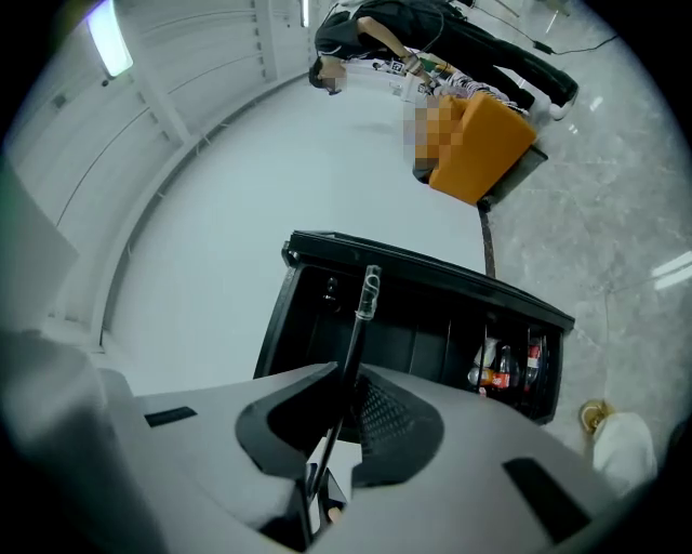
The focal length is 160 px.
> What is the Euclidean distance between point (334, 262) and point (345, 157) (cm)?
approx. 107.5 cm
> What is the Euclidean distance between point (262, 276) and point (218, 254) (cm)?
approx. 31.6 cm
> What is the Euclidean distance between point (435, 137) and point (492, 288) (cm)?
approx. 97.1 cm
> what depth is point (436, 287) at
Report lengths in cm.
approx. 31.6 cm
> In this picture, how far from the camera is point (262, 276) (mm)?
approx. 742 mm
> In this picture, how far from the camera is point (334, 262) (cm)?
approx. 33.8 cm
